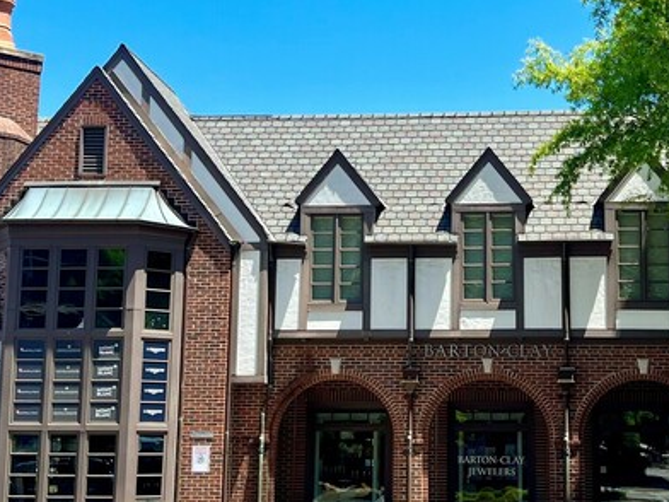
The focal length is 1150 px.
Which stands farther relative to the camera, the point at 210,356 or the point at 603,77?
the point at 210,356

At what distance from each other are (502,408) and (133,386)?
22.6 feet

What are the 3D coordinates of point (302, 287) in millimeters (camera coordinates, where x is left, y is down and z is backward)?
(573, 678, -21416)

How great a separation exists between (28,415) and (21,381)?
1.99ft

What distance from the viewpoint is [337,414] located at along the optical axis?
22501 millimetres

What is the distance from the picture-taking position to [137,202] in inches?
823

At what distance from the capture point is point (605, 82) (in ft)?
56.1

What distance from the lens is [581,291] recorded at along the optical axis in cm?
2064

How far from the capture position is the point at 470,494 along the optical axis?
21801 millimetres

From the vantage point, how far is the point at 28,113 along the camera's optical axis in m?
23.6

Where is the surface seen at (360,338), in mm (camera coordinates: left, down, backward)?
(-485, 1596, -20980)

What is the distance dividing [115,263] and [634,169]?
910cm

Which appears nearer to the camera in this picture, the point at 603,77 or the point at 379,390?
the point at 603,77

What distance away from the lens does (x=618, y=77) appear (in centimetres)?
1680

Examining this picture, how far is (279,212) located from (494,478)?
6522 mm

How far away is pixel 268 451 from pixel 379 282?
3.65 meters

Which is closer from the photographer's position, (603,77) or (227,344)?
(603,77)

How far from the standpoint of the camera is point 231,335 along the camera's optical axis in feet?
68.5

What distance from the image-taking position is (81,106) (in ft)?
72.1

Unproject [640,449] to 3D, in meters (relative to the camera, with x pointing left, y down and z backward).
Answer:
(-5.79, 3.77, -21.47)

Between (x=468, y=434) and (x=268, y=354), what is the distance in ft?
13.8
